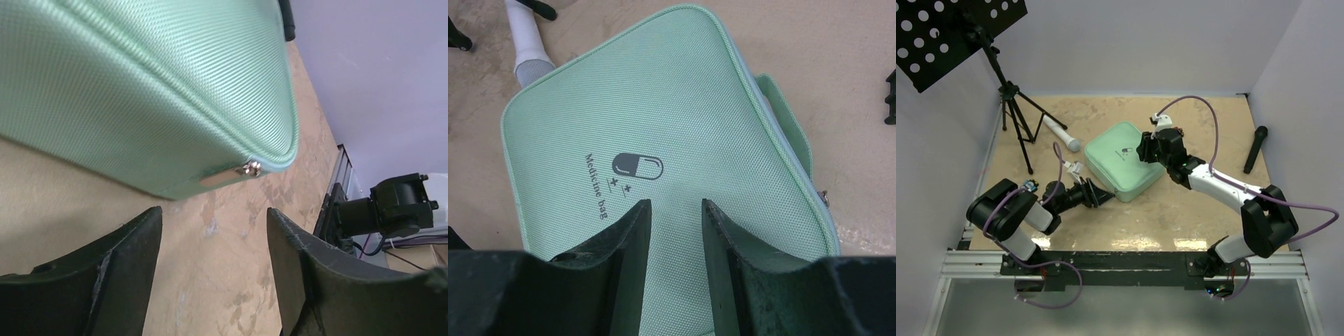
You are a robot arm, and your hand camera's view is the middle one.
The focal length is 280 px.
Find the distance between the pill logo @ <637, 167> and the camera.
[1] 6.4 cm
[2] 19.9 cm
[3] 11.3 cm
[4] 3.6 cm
[2] 19.9 cm
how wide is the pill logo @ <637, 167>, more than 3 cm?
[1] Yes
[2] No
[2] No
